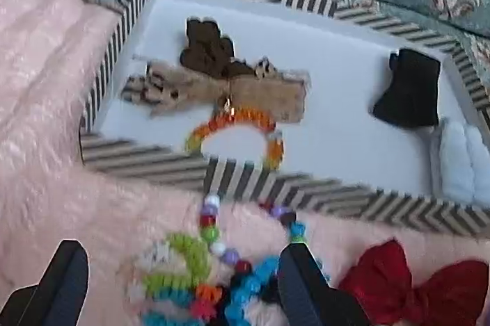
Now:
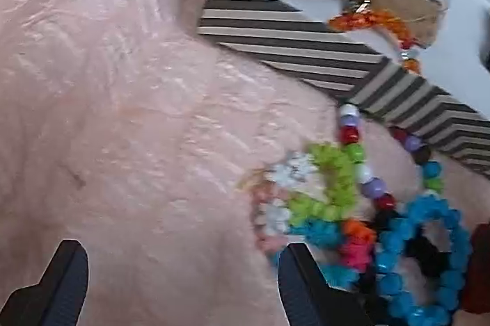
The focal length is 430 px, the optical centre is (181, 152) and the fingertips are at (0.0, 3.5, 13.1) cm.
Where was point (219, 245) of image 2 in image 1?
[102, 314]
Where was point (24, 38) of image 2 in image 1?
out of view
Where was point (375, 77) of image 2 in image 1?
[214, 176]
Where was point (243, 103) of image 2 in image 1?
[122, 213]
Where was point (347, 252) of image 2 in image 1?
[196, 309]
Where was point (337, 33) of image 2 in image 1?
[188, 146]
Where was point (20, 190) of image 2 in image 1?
out of view
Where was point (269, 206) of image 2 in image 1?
[131, 285]
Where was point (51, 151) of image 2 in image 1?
out of view
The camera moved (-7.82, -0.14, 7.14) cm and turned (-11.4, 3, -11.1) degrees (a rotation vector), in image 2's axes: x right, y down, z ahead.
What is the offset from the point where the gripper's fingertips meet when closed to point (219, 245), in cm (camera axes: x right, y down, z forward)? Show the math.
In image 1: (102, 314)
Lens distortion: noticeable, but triangulation still works here
Corrected for the turn = (102, 314) rotated by (11.4, -3, 11.1) degrees = (62, 205)
Shift in x = 62 - 219 = -157 px
Pixels from centre = 62 - 181 = -119 px
Depth = (focal length · move right - pixels from centre · move ahead) / shift = (430 · (-7.82) - (-119) · 7.14) / (-157) = (-3362.6 - (-849.66)) / (-157) = -2512.94 / (-157) = 16.0 cm
Right of the camera = (x - centre x) · depth / focal length = (219 - 181) · 16.0 / 430 = 1.4 cm
Down from the camera = (y - centre y) · depth / focal length = (245 - 152) · 16.0 / 430 = 3.5 cm
Offset = (right, down, depth) - fingertips = (1.4, 3.5, 16.0) - (0.0, 3.5, 13.1) = (1.4, 0.0, 2.9) cm
Is that point where the fingertips would close? no
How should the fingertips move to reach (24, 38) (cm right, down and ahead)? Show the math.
In image 1: out of view, so can't triangulate
Estimated depth ≈ 14.9 cm
Right of the camera ≈ -5.9 cm
Down from the camera ≈ -4.2 cm
Offset = (right, down, depth) - fingertips = (-5.9, -4.2, 14.9) - (0.0, 3.5, 13.1) = (-5.9, -7.7, 1.8) cm
Is that point where the fingertips would close? no
